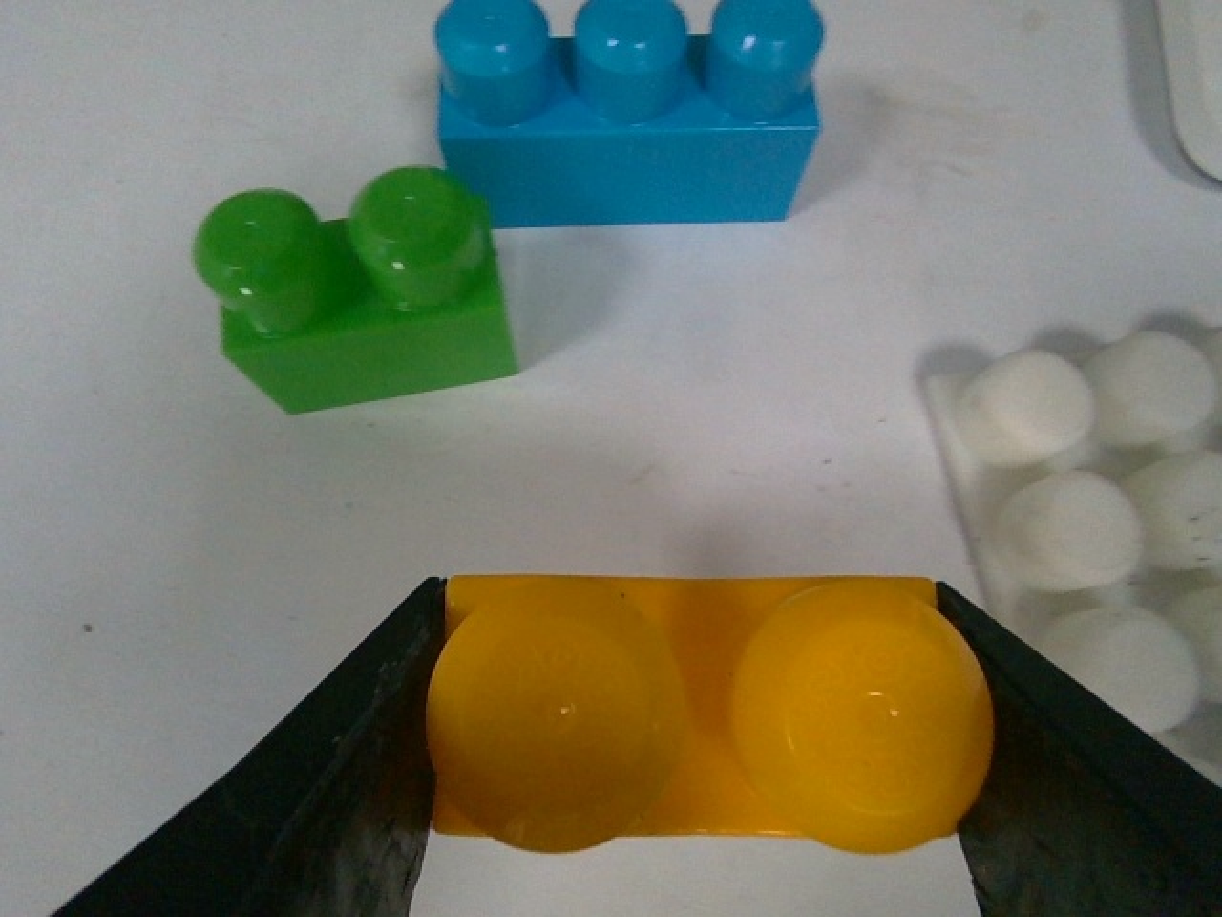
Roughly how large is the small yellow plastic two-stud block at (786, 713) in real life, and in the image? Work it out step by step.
Physical span ≈ 5.7 cm
Opposite edges: (428, 713), (991, 713)
Span in the image = 991 - 428 = 563 px
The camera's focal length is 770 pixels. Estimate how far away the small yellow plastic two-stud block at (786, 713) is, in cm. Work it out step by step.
Distance from the camera = focal length · physical span / span in the image = 770 · 5.7 / 563 = 7.8 cm
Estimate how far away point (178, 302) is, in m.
0.210
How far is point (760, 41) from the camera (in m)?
0.169
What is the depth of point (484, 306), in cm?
16.8
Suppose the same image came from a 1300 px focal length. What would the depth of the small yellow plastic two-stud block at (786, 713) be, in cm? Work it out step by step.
Distance from the camera = focal length · physical span / span in the image = 1300 · 5.7 / 563 = 13.2 cm
